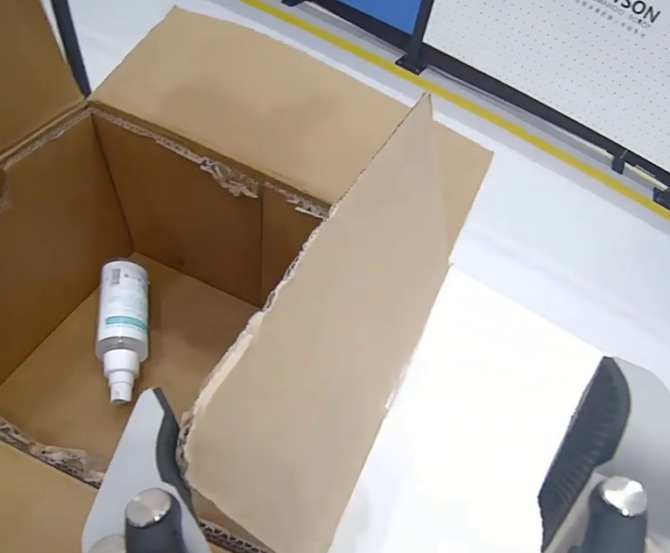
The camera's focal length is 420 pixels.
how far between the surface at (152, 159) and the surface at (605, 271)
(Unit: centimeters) 170.3 centimeters
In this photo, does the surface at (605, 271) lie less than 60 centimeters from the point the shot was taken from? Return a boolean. false
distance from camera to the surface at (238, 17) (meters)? 2.336 meters
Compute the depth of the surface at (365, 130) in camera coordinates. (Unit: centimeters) 38.0 centimeters
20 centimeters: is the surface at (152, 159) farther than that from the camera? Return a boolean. true
